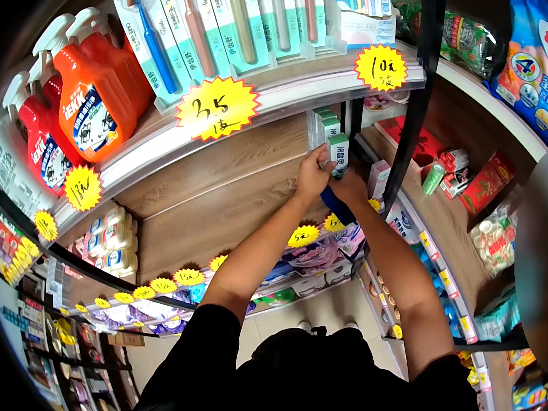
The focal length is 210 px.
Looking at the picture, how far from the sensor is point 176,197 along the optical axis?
28.42 inches

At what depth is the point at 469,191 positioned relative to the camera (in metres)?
0.454

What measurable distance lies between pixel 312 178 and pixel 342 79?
25.4cm

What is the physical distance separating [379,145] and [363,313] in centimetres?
122.8

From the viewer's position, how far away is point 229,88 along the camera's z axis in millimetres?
215

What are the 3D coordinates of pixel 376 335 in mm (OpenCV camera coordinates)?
(699, 934, 1148)

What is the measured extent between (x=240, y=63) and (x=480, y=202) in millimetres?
749

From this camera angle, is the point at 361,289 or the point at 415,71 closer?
the point at 415,71

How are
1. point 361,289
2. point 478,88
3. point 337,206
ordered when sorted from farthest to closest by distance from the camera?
point 361,289 > point 337,206 > point 478,88

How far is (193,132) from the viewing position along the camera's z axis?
23.3 centimetres

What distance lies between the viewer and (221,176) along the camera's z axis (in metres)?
0.724

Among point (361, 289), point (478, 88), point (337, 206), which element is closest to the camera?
point (478, 88)

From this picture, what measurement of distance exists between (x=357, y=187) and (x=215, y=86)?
1.278 feet

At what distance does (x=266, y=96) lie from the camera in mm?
231

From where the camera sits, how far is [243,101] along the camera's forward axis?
0.745ft

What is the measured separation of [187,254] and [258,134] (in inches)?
17.60

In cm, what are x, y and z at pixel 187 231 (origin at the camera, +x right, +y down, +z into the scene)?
(-29.9, 8.7, 67.3)

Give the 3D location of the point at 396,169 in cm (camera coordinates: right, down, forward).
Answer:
(31.7, -9.3, 47.1)

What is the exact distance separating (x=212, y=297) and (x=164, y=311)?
2.438ft

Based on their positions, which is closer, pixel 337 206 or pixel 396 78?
pixel 396 78

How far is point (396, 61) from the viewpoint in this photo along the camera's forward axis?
0.721 feet

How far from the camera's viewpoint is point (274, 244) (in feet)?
1.318
